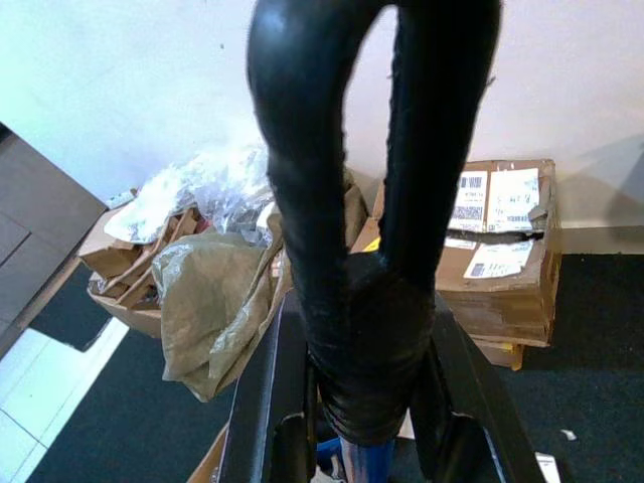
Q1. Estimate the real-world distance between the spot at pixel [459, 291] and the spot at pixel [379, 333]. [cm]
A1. 74.3 cm

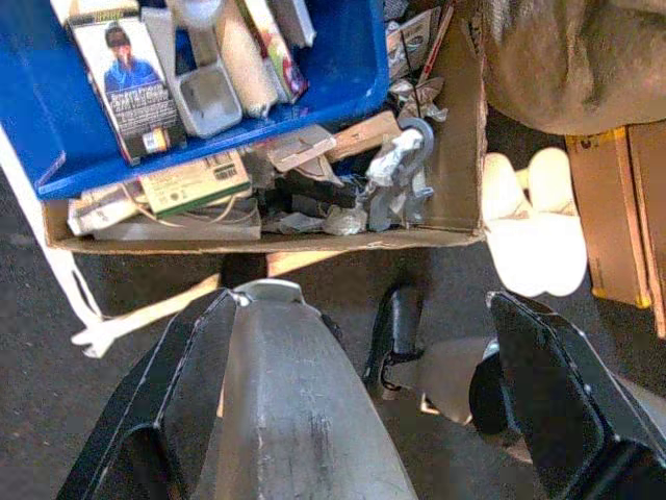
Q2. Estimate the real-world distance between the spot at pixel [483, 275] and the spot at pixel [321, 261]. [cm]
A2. 29.6 cm

